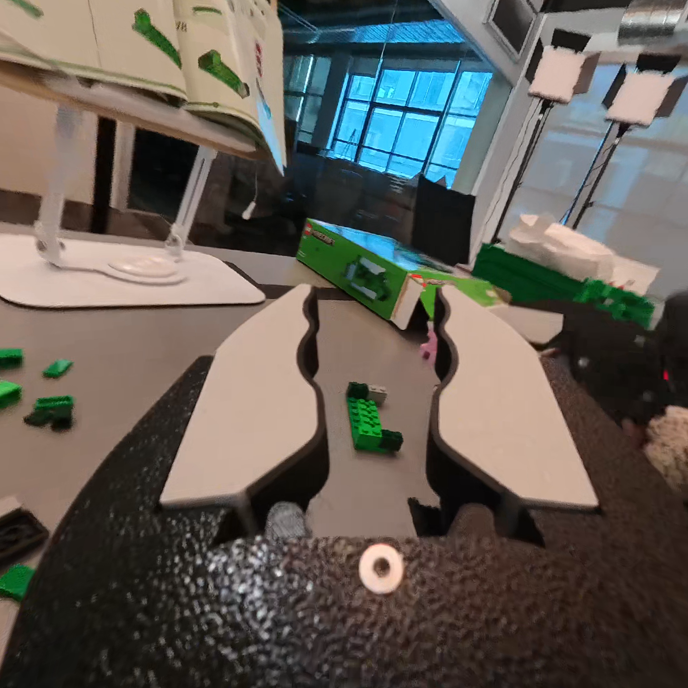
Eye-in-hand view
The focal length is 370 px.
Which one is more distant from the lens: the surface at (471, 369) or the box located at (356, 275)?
box located at (356, 275)

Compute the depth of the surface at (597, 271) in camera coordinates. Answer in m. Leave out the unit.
0.529

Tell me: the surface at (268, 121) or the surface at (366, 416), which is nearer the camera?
surface at (366, 416)

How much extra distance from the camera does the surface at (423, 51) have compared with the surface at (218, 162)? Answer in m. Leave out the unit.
0.919

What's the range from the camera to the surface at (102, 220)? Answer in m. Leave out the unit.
1.346

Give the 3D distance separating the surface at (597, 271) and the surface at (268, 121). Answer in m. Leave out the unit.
0.520

